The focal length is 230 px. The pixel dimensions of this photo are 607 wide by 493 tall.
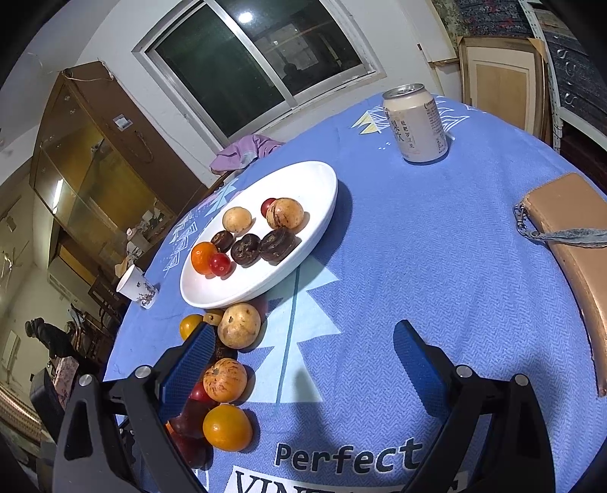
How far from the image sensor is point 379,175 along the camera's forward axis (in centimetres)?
27.4

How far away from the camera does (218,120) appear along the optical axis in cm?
132.8

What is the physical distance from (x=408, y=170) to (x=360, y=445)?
0.28 metres

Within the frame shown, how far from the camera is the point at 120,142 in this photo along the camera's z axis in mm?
875

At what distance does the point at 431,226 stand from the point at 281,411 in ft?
0.64

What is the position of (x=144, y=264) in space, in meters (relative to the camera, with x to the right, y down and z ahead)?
(-1.051, 0.038, 1.273)

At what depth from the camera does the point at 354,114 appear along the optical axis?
0.47 meters

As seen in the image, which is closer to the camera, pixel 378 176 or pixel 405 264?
pixel 405 264

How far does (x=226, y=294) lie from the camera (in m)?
0.27

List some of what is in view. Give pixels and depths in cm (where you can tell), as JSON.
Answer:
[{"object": "brown glass-fronted cabinet", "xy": [95, 167]}, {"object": "drink can", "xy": [415, 123], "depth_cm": 20.2}, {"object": "tan wallet", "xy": [569, 242]}]

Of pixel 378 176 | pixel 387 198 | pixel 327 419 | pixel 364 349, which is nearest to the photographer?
pixel 327 419

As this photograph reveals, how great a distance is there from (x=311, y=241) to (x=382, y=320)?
0.10 metres

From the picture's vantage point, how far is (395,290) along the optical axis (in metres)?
0.17

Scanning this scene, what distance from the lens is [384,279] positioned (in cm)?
17.7

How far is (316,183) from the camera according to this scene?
309mm

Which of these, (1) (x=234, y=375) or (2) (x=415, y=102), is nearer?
(1) (x=234, y=375)

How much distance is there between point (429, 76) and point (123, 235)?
2364 mm

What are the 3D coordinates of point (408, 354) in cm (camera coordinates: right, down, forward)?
(4.6, 4.2, 9.0)
